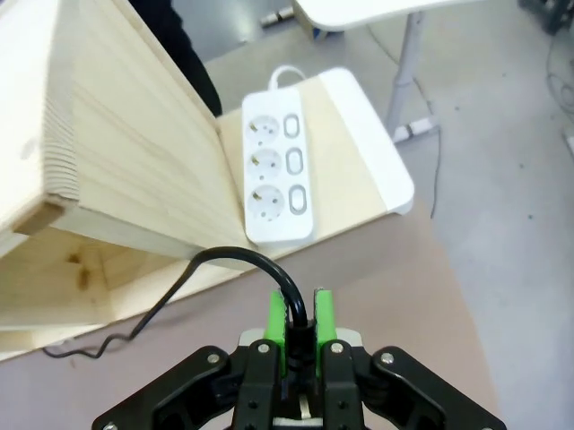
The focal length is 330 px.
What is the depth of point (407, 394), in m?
0.09
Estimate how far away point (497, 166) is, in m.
1.28
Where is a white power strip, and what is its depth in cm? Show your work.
Position in the image: (278, 171)
Opposite edges: (244, 167), (309, 163)
Span in the image = √((309 - 244)² + (167 - 163)²) = 65 px
Actual span ≈ 7.0 cm
Depth = focal length × actual span / span in the image = 330 × 7.0 / 65 = 35.5 cm
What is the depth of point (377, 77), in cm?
149.9
